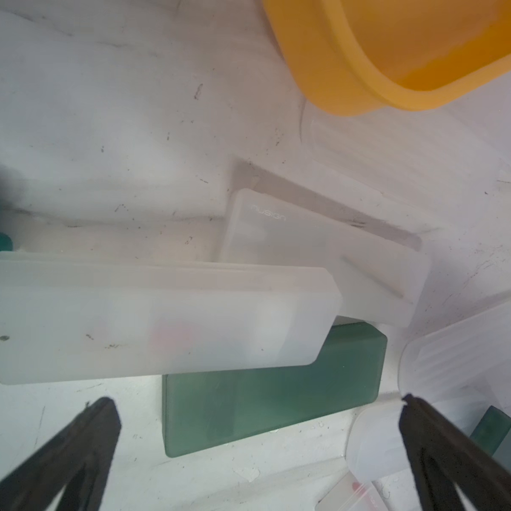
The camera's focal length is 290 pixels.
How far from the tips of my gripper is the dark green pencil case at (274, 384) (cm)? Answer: 14.3 cm
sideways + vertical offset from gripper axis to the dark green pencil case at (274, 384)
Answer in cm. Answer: right: 0.7 cm and down: 10.4 cm
